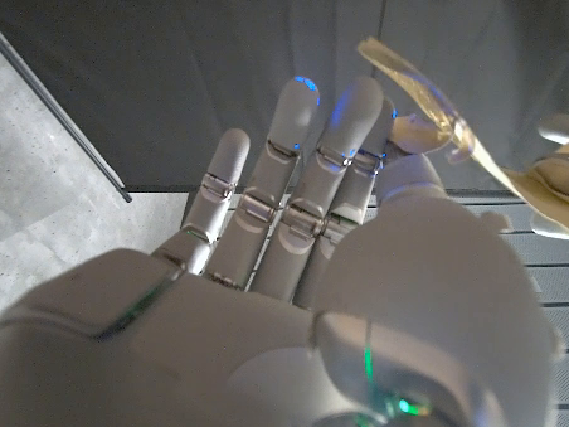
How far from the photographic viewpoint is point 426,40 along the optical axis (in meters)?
0.544

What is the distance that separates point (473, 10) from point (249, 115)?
0.474 meters

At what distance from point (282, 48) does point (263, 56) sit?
4.1 centimetres

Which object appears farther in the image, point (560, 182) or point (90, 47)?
point (90, 47)

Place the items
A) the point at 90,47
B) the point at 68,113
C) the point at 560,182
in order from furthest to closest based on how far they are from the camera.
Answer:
1. the point at 68,113
2. the point at 90,47
3. the point at 560,182

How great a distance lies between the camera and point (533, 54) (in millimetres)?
551

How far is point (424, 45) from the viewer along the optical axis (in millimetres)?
550

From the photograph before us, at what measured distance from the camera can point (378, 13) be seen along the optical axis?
1.684 ft

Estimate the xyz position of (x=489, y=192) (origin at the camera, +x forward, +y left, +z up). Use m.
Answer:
(0.813, -0.606, 0.058)

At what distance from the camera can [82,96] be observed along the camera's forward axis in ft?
2.278

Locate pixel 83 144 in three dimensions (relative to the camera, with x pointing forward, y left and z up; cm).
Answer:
(81.1, 56.2, 17.8)

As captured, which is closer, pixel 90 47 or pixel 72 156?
pixel 90 47

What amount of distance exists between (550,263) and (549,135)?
1691 millimetres

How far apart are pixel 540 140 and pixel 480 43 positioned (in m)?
0.327

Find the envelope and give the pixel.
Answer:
[452,129]

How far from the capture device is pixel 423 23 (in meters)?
0.524

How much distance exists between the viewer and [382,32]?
1.759 ft

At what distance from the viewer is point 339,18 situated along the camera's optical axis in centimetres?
52.2
